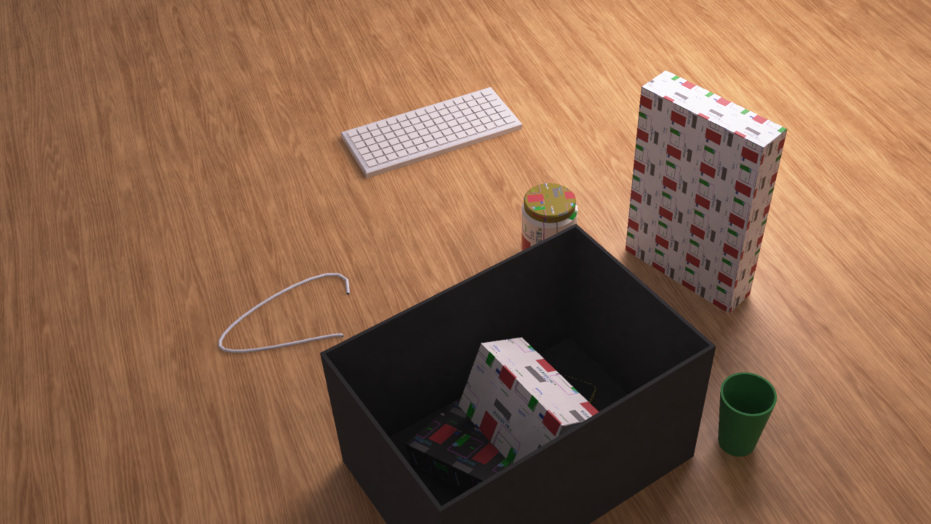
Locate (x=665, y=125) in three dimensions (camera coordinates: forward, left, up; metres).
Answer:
(1.403, -0.275, 0.187)

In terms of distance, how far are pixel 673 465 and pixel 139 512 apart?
68.8 cm

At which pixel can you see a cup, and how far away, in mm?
(745, 399), 1329 mm

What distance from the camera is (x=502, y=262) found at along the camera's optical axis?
129.4 cm

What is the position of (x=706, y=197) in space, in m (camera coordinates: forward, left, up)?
(1.418, -0.334, 0.089)

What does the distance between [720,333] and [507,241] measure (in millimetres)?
367

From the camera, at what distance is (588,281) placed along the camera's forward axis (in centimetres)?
136.8

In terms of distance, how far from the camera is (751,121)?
133.4 centimetres

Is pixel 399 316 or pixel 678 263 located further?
pixel 678 263

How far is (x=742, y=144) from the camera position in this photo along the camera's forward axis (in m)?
1.32

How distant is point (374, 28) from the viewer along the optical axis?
2113 millimetres

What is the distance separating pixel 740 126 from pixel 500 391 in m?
0.47

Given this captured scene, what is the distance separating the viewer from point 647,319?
1.28m

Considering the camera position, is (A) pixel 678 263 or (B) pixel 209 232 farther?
(B) pixel 209 232

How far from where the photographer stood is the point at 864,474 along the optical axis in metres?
1.31

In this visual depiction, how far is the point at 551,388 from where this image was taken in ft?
4.01

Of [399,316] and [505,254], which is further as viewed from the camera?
[505,254]

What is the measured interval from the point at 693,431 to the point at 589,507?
0.17m
